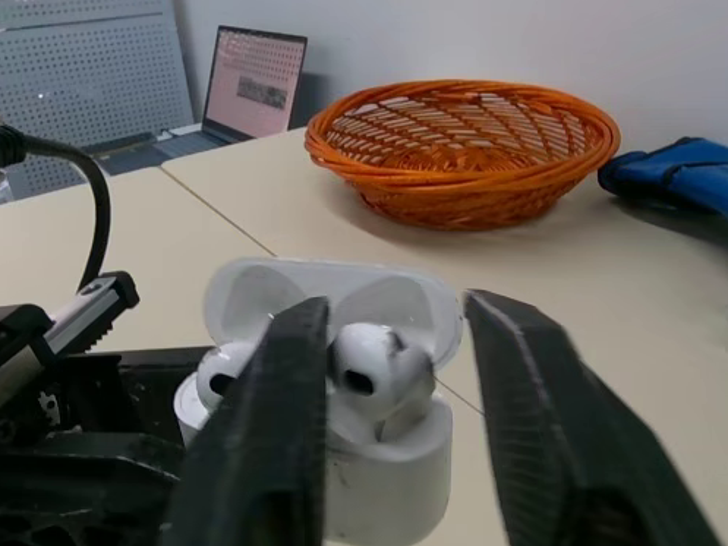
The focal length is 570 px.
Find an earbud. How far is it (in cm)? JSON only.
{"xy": [224, 363], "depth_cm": 10.2}
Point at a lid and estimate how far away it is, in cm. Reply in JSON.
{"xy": [251, 290], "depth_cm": 11.7}
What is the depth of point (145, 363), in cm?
14.2
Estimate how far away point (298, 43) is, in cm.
99.5
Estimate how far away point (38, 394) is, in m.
0.143
